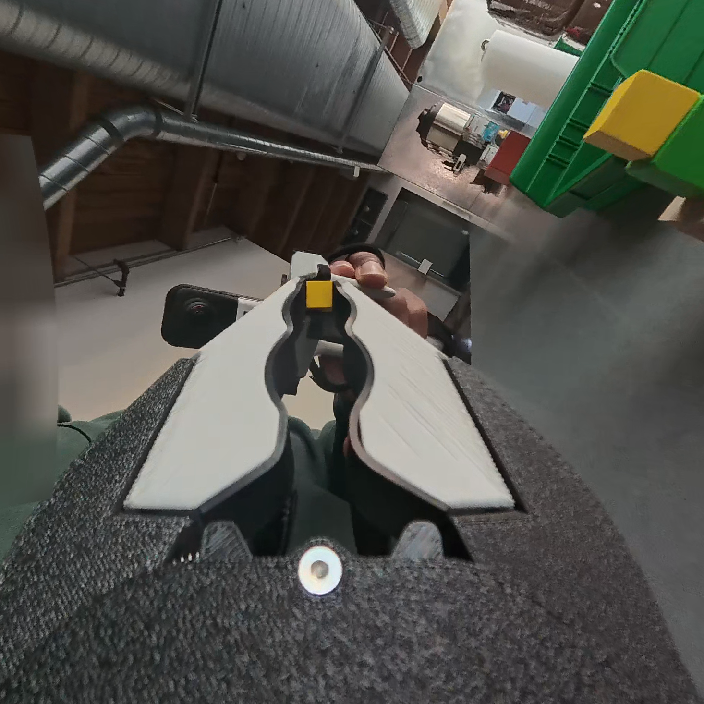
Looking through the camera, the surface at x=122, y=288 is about 2.48 m away.
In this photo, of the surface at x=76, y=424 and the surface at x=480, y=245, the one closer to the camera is the surface at x=76, y=424.
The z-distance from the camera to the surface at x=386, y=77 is 4.10 m.
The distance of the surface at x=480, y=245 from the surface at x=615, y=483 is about 1.20 m.
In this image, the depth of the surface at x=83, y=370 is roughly 1.97 m.
